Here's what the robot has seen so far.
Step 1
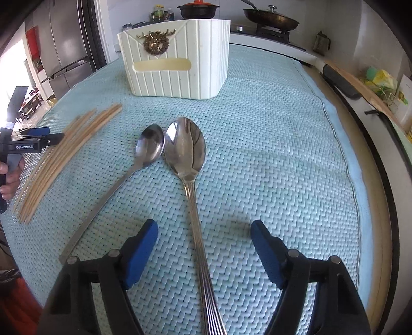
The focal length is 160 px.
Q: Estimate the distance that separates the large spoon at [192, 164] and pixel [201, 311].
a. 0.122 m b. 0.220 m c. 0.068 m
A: a
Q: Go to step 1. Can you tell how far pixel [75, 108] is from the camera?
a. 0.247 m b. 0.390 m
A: a
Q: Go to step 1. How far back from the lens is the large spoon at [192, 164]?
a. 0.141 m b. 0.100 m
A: a
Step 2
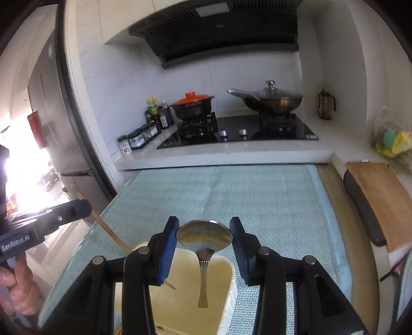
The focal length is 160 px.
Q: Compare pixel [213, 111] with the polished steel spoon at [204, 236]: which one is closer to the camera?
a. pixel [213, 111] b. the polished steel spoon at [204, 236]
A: b
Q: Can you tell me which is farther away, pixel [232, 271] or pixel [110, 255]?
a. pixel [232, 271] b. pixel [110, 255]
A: b
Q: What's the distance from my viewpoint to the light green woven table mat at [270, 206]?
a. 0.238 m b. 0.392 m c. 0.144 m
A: b
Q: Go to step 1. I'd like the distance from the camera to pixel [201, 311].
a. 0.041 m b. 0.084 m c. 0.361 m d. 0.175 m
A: b
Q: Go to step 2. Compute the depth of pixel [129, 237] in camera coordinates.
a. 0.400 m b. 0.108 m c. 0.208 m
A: a
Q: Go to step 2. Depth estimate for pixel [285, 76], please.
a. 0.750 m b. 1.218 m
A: a
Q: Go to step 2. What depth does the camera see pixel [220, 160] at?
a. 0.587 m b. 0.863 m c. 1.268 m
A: a
